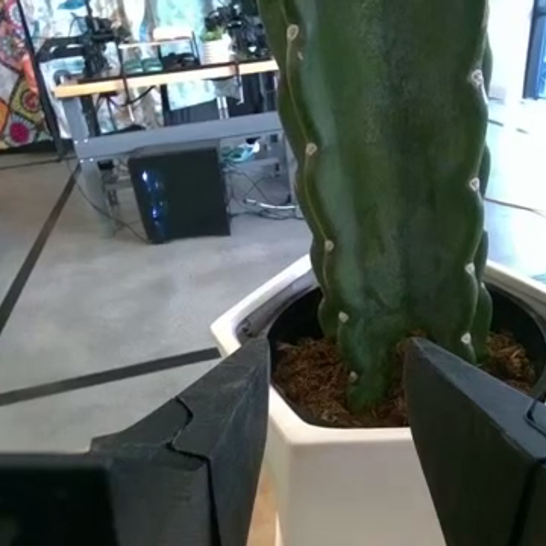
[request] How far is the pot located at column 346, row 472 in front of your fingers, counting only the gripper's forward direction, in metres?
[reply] Approx. 0.014 metres.
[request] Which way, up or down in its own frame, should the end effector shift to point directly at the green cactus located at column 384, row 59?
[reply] Up.
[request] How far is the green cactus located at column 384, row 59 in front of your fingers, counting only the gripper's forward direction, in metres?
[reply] Approx. 0.048 metres.
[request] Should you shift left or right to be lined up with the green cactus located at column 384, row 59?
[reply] Right.
